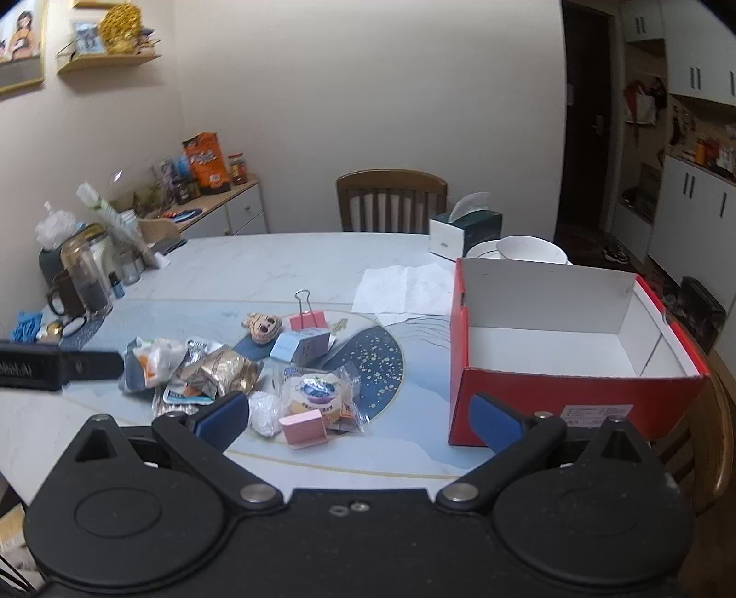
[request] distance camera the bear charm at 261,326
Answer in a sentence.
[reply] I'd estimate 18.9 inches.
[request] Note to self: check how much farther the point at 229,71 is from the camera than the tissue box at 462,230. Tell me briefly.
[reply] Just about 20.4 inches.
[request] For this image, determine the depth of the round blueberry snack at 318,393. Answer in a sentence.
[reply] The round blueberry snack at 318,393 sits about 13.5 inches away.
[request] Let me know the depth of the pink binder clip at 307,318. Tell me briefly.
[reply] Roughly 19.4 inches from the viewpoint.
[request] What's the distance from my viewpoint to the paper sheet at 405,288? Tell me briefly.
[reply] Estimated at 22.7 inches.
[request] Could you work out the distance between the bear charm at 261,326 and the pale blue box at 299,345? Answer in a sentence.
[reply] It's about 4.5 inches.
